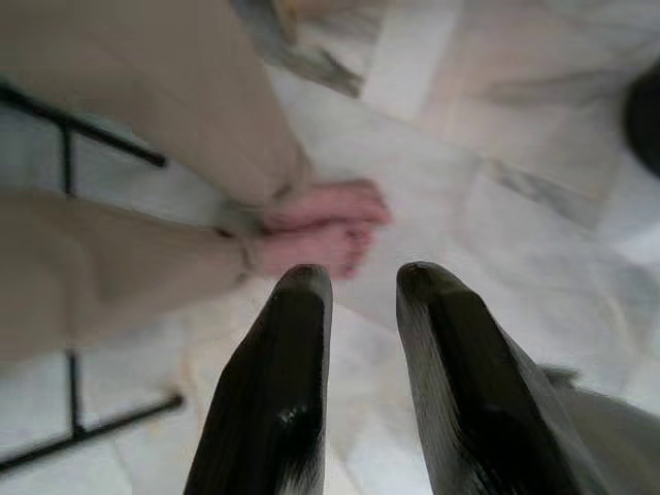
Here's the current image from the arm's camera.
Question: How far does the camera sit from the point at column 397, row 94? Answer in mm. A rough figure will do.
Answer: About 715 millimetres.

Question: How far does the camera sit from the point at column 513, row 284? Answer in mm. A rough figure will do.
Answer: About 641 millimetres.

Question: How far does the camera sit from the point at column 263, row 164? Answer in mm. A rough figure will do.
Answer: About 472 millimetres.

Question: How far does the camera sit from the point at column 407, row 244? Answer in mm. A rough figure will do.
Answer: About 665 millimetres.

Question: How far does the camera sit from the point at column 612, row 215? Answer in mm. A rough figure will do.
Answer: About 648 millimetres.

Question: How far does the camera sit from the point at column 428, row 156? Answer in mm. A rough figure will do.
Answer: About 689 millimetres.

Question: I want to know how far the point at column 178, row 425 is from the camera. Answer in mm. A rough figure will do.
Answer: About 681 millimetres.

